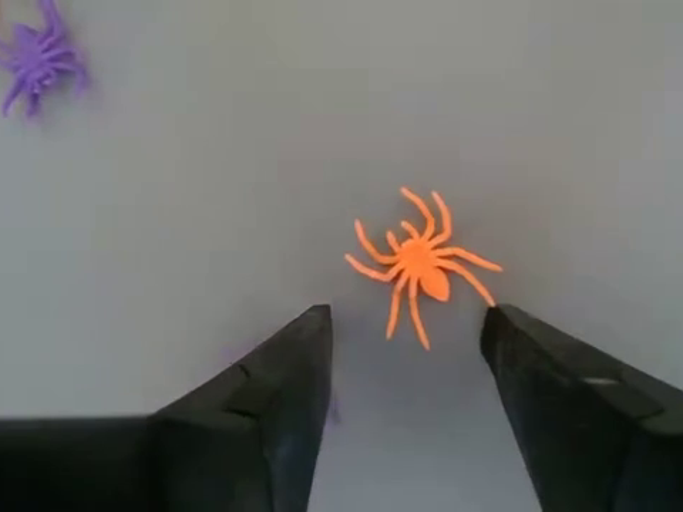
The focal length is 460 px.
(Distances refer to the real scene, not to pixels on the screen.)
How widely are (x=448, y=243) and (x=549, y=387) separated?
0.138 feet

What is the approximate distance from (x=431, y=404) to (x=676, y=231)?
0.224 ft

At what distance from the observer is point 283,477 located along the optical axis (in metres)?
0.066

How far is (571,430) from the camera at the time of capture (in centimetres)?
7.0

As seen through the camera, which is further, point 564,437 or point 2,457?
point 564,437

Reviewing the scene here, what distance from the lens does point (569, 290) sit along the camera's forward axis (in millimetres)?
103

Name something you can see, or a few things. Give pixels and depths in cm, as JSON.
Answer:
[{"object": "grey desk", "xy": [625, 142], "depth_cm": 10.1}, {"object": "purple spider", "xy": [39, 61], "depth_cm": 12.6}]

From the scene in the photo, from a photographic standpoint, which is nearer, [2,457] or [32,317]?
[2,457]

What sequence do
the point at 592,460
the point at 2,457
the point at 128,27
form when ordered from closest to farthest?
the point at 2,457 → the point at 592,460 → the point at 128,27

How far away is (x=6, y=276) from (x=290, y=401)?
0.103 m

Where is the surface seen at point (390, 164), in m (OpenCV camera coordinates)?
(0.012, -0.022, 0.110)

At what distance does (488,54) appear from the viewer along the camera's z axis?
107mm

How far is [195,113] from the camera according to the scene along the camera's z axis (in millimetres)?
119

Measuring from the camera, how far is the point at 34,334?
12.6 cm

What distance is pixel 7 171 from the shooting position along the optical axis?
128mm

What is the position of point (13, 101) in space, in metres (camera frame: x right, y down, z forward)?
(-0.088, -0.042, 0.128)

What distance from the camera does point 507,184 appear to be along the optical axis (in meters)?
0.106
